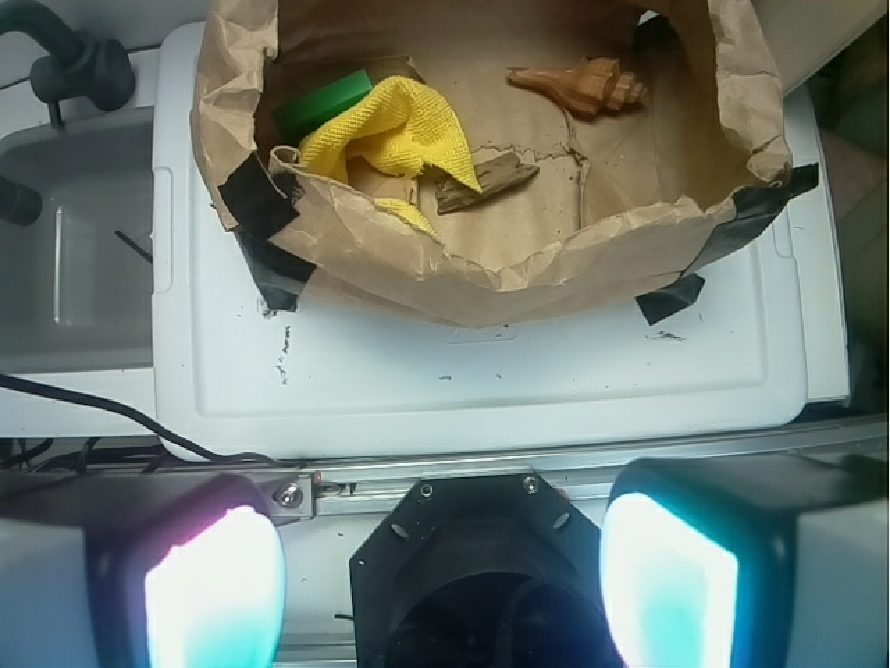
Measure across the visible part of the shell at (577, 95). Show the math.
Actual span ~ 3.2 cm
Edges: (574, 66), (581, 118)
Span in the image = sqrt((581 - 574)**2 + (118 - 66)**2) = 52 px
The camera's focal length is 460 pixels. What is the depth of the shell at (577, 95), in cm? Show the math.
Depth = focal length * actual span / span in the image = 460 * 3.2 / 52 = 28.3 cm
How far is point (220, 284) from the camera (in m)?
0.289
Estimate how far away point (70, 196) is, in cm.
37.5
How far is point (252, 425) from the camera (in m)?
0.284
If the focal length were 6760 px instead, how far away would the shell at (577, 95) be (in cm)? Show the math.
Depth = focal length * actual span / span in the image = 6760 * 3.2 / 52 = 416.0 cm
